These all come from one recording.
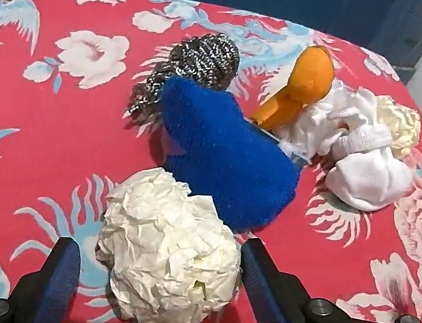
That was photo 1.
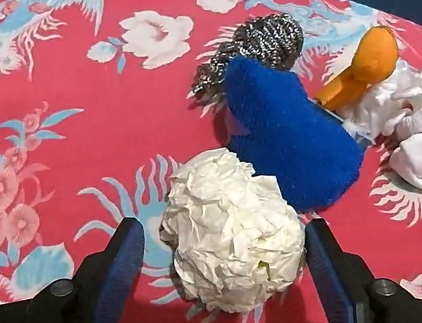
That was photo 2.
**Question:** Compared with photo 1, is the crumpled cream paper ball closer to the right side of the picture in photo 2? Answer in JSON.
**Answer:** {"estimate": "yes"}

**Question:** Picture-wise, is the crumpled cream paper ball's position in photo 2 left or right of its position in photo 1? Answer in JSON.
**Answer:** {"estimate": "right"}

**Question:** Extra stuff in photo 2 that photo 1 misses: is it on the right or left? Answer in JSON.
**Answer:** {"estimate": "left"}

